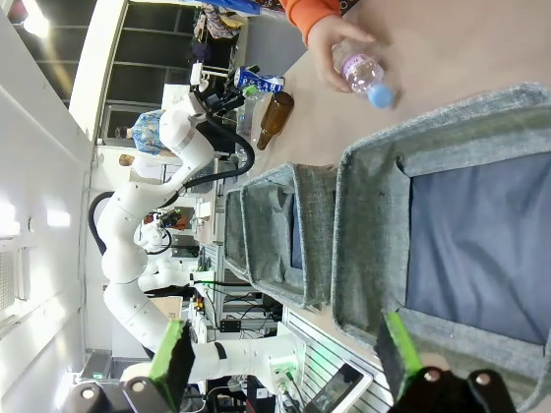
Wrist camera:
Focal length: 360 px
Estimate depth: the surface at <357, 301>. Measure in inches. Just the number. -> 16.3
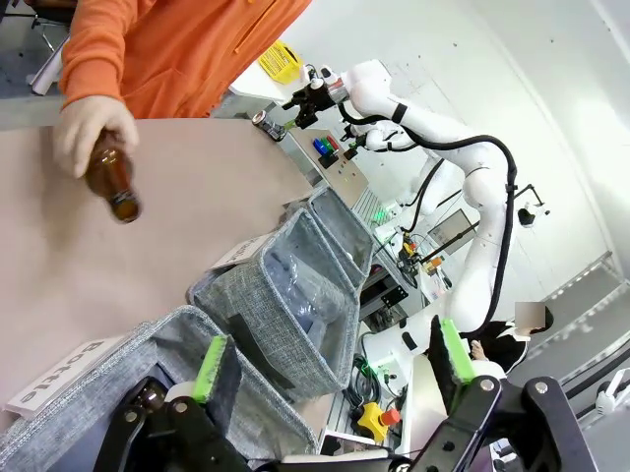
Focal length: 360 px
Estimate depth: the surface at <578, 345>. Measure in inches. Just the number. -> 101.2
